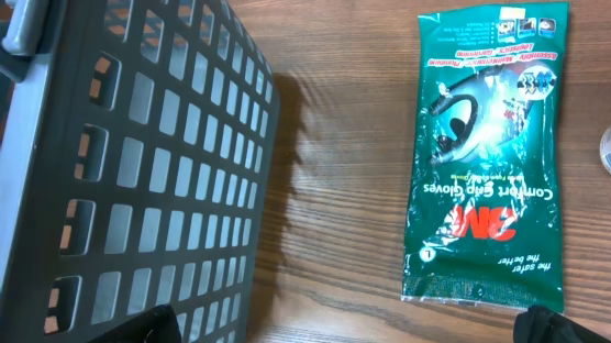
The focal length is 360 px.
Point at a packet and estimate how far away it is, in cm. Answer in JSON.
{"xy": [485, 216], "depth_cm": 33.1}
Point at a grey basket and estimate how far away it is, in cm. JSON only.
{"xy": [143, 115], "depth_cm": 19.7}
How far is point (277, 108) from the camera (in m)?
0.40
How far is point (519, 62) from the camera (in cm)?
33.5
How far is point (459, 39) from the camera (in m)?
0.35
